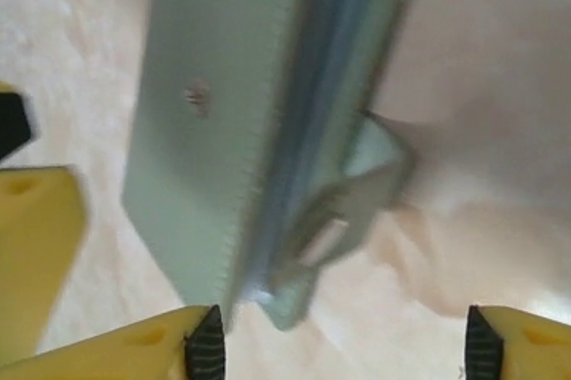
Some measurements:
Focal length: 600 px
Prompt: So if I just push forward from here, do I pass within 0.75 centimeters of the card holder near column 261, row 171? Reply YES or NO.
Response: NO.

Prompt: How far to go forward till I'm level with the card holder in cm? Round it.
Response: 4 centimeters.

